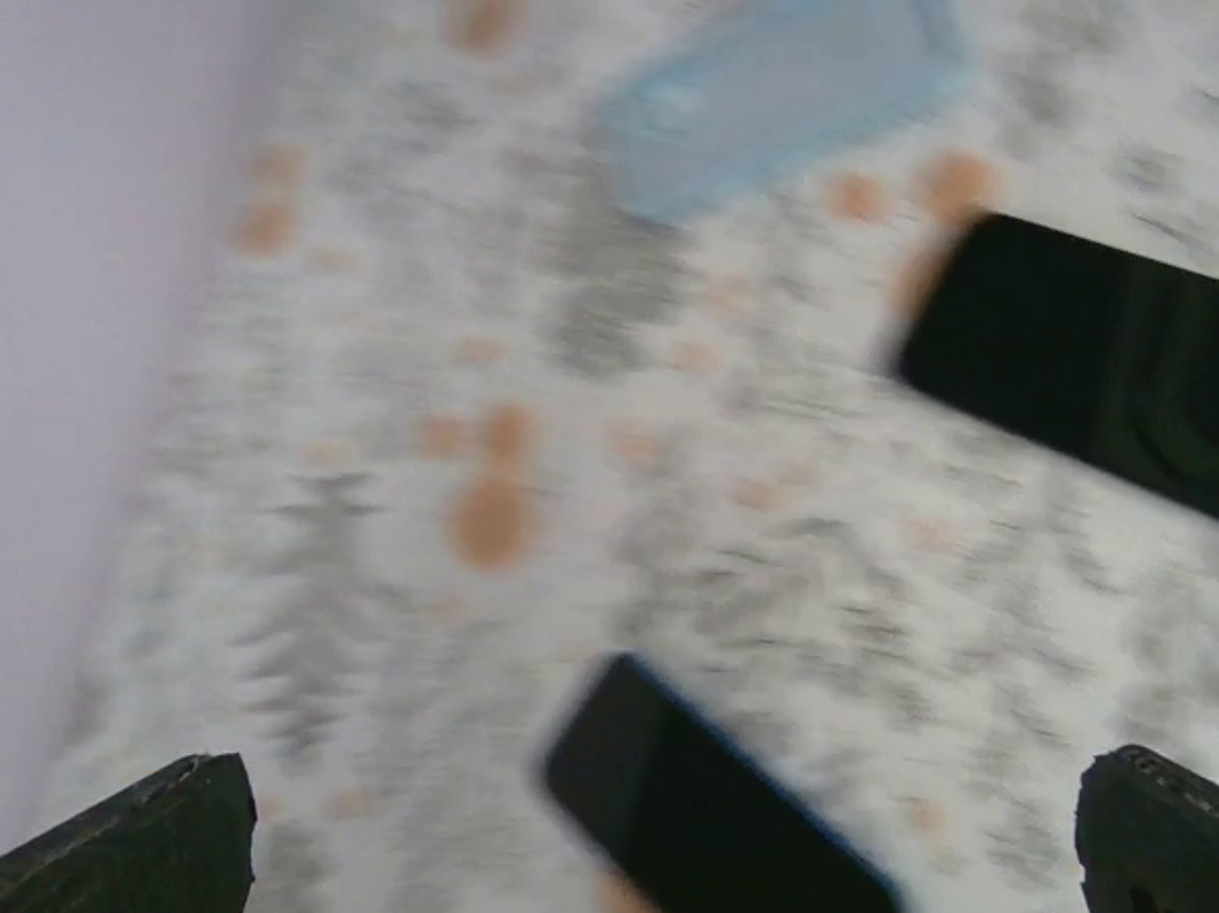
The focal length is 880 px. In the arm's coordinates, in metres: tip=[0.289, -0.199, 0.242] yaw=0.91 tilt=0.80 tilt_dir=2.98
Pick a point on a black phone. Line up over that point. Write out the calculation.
Black phone: pixel (1193, 383)
Going straight down, the gripper lands at: (975, 733)
Gap right in the picture ~ 0.079 m
Gap up in the picture ~ 0.111 m
Picture right, in the arm's axes = (cos(yaw), sin(yaw)) = (cos(0.91), sin(0.91)) = (0.614, 0.790)
Picture up, in the arm's axes = (-sin(yaw), cos(yaw)) = (-0.790, 0.614)
Move = gap right * picture right + gap up * picture up = 0.079 * (0.614, 0.790) + 0.111 * (-0.790, 0.614) = (-0.039, 0.131) m
New position = tip + move = (0.289, -0.199) + (-0.039, 0.131) = (0.250, -0.068) m
Distance to move = sqrt((-0.039)**2 + 0.131**2) = 0.137 m
Lined up before the move (within 0.02 m)? 0.137 >= 0.02, so no
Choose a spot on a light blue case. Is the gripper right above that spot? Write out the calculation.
Light blue case: pixel (804, 71)
Going straight down, the gripper lands at: (975, 733)
Gap right in the picture ~ -0.044 m
Gap up in the picture ~ 0.276 m
Picture right, in the arm's axes = (cos(yaw), sin(yaw)) = (cos(0.91), sin(0.91)) = (0.614, 0.790)
Picture up, in the arm's axes = (-sin(yaw), cos(yaw)) = (-0.790, 0.614)
Move = gap right * picture right + gap up * picture up = -0.044 * (0.614, 0.790) + 0.276 * (-0.790, 0.614) = (-0.245, 0.135) m
New position = tip + move = (0.289, -0.199) + (-0.245, 0.135) = (0.044, -0.064) m
Distance to move = sqrt((-0.245)**2 + 0.135**2) = 0.280 m
Lined up (within 0.02 m)? 0.280 >= 0.02, so no
